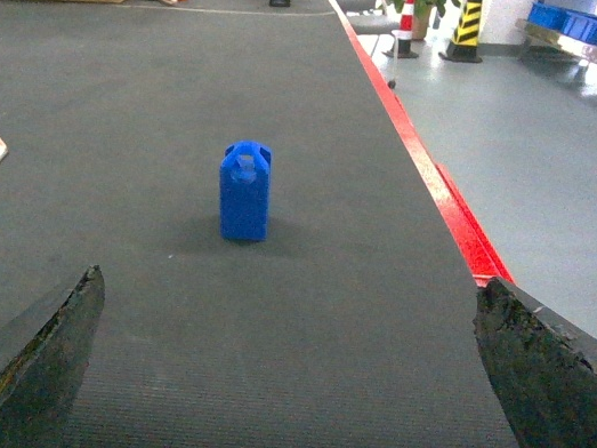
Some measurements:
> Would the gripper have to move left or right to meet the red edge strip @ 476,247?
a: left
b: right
b
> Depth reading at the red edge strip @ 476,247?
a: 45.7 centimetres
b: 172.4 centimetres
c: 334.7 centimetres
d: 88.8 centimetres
a
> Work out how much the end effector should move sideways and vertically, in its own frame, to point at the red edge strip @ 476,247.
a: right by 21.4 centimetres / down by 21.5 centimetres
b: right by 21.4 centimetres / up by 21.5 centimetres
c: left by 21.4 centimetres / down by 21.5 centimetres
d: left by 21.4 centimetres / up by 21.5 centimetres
a
